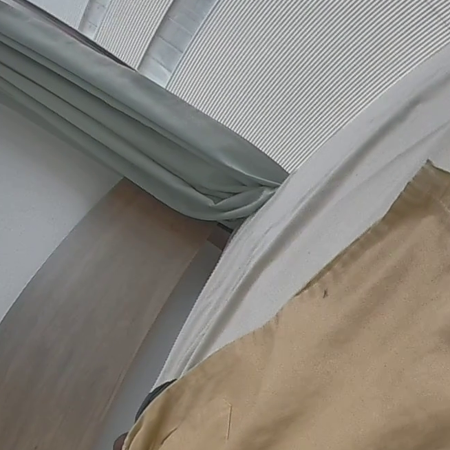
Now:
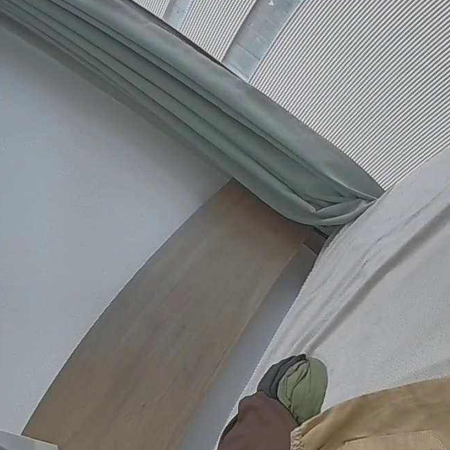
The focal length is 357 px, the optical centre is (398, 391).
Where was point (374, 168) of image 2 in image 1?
[283, 153]
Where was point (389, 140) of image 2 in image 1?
[291, 119]
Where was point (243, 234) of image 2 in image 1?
[136, 238]
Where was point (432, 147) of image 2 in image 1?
[339, 123]
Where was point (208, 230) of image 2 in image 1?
[97, 236]
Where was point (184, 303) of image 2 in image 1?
[71, 323]
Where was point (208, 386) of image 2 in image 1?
[105, 415]
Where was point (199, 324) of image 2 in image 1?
[89, 346]
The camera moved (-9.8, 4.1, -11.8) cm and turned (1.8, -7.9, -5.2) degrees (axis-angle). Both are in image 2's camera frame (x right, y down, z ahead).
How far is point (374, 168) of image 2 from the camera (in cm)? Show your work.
Match in image 1: (283, 153)
Lens distortion: too large to triangulate
Estimated depth ≈ 123.2 cm
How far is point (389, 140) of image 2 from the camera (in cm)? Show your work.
Match in image 1: (291, 119)
Lens distortion: too large to triangulate
Estimated depth ≈ 113.4 cm
